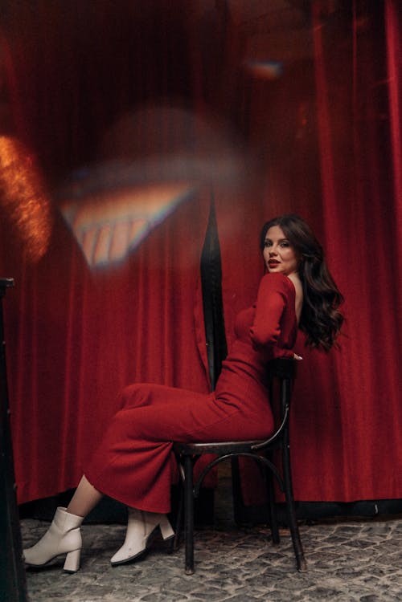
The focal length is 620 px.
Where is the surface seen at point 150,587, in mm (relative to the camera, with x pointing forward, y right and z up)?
(2326, -188, -1076)

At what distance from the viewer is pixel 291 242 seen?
2.73 metres

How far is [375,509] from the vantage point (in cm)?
320

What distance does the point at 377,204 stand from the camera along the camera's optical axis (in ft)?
10.8

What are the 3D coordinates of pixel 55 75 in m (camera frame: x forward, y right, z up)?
(3.31, -0.78, 1.20)

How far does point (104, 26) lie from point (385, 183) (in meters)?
1.72

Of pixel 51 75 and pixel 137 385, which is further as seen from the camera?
pixel 51 75

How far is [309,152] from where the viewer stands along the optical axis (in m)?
3.29

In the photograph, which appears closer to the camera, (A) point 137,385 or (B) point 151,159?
(A) point 137,385

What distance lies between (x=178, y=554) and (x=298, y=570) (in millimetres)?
547

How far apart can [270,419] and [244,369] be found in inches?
9.1

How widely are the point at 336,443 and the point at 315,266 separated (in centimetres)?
101

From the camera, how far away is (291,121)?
3293 millimetres

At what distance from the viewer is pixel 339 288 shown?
10.7ft

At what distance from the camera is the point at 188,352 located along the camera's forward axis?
3.22 m

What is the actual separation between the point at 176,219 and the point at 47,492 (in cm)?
157

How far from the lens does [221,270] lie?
324 cm

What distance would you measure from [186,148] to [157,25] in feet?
2.24

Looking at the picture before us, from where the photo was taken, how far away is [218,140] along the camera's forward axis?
327cm

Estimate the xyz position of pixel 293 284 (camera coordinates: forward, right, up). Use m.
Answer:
(2.62, 0.39, 0.07)

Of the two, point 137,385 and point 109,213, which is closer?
point 137,385
